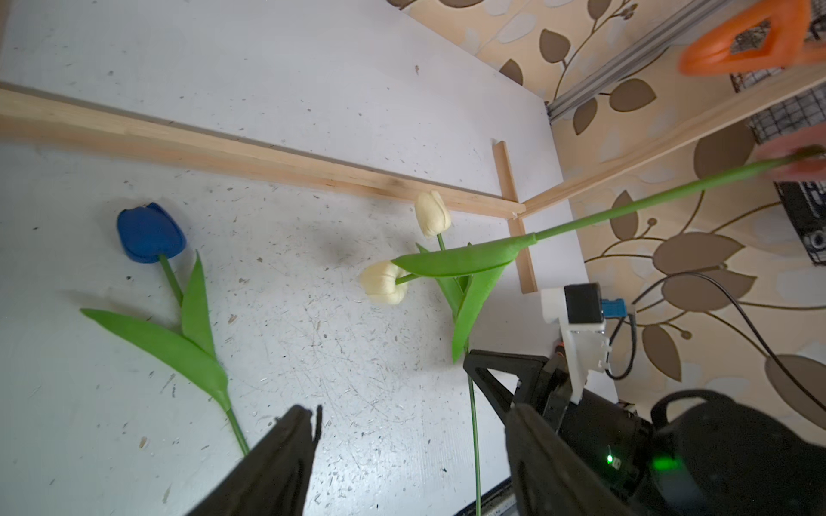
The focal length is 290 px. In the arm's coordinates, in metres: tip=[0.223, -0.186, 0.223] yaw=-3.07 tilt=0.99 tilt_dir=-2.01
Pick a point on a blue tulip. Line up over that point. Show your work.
Blue tulip: pixel (150, 231)
Going straight down, the gripper lands at: (272, 389)
Offset right in the image ≈ -0.106 m
Offset up in the image ≈ 0.106 m
Image right, in the arm's axes = (cos(yaw), sin(yaw)) = (cos(-3.07), sin(-3.07)) = (-0.997, -0.072)
Image up, in the arm's axes = (-sin(yaw), cos(yaw)) = (0.072, -0.997)
Move = offset right × image right + offset up × image up = -0.106 × (-0.997, -0.072) + 0.106 × (0.072, -0.997) = (0.113, -0.098) m
Target = tip + move = (0.223, -0.186) + (0.113, -0.098) = (0.336, -0.284) m
Length of the move = √(0.113² + (-0.098)²) = 0.150 m
Lined up before moving (within 0.02 m)? 0.150 ≥ 0.02, so no
